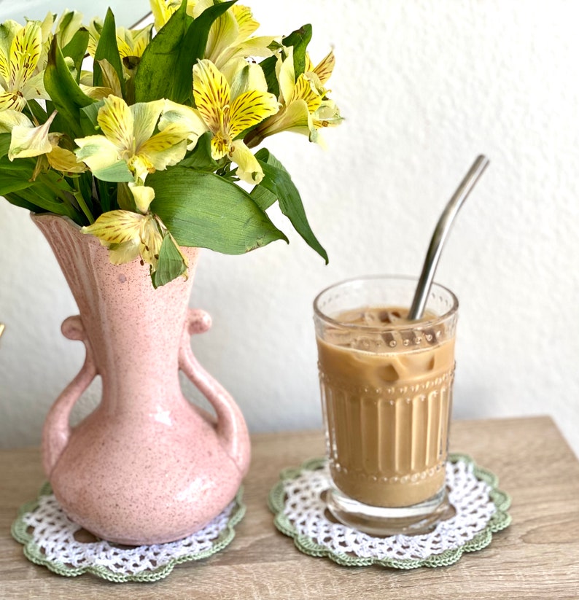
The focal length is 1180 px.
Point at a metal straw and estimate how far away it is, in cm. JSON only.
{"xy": [443, 236], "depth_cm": 68.1}
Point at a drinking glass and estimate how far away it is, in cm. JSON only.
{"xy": [386, 402], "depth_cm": 65.6}
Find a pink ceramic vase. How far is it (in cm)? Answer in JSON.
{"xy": [138, 407], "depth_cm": 64.9}
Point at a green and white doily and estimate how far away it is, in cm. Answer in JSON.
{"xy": [396, 548], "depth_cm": 65.7}
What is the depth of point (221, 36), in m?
0.565
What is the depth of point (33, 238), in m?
0.765
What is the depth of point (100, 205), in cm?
59.3
